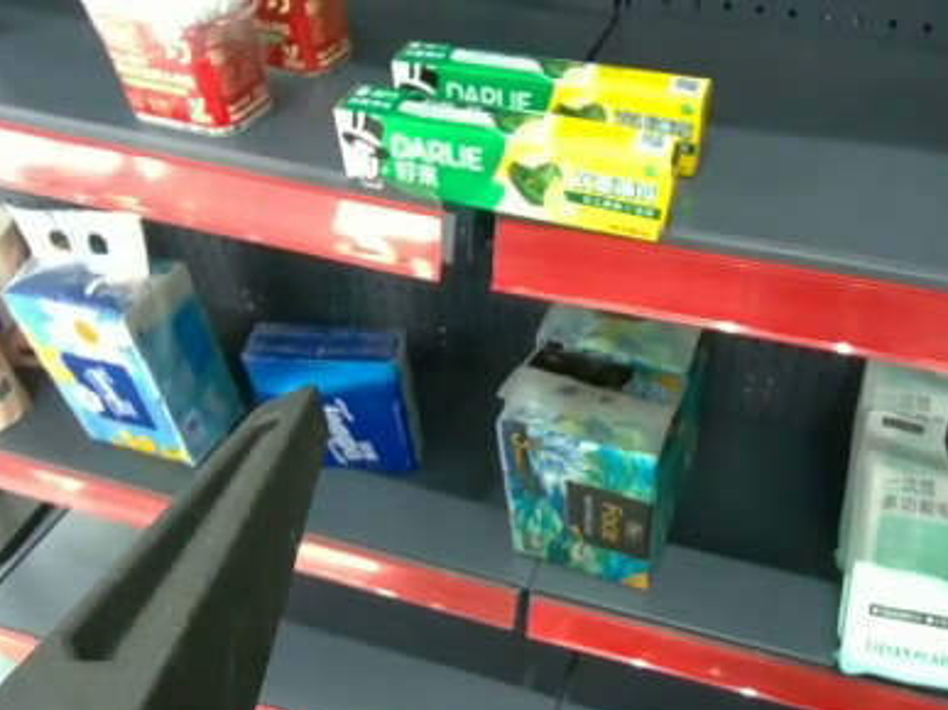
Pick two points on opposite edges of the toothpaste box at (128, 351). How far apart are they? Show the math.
Real size: about 15.4 cm
Edge pixels: (61, 392), (202, 308)
Size in the image = sqrt((202 - 61)^2 + (392 - 308)^2) = 164 px
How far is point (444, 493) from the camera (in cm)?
78.6
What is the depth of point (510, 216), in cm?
43.3
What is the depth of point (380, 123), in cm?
41.4
